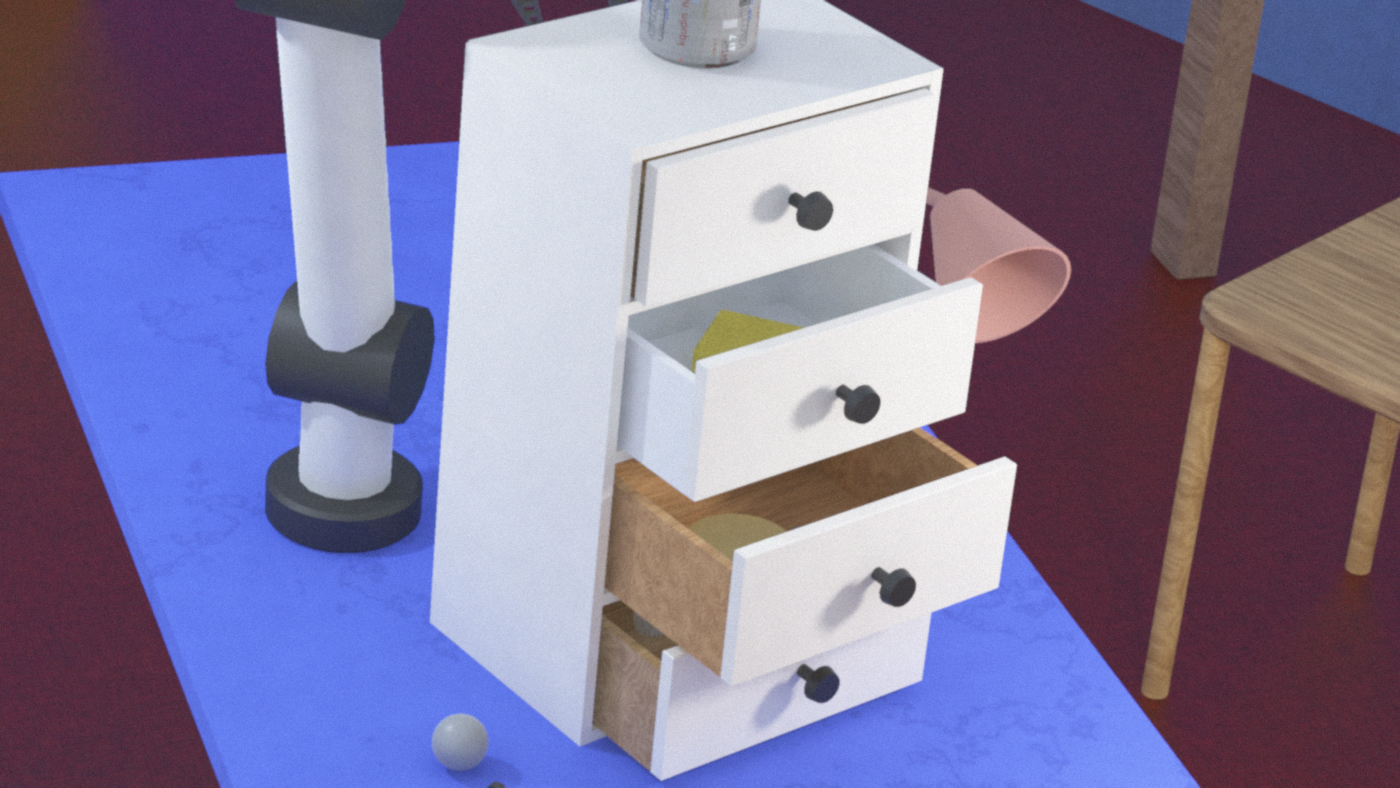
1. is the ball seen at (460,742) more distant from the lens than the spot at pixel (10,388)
Nope
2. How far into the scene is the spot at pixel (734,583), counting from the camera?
249cm
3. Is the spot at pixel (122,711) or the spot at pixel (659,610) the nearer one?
The spot at pixel (659,610)
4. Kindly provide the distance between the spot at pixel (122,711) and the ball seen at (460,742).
119cm
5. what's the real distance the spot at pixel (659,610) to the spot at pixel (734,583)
10cm
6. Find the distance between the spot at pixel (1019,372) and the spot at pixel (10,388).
119cm
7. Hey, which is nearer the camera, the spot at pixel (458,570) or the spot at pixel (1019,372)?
The spot at pixel (458,570)
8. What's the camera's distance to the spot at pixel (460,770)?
262cm
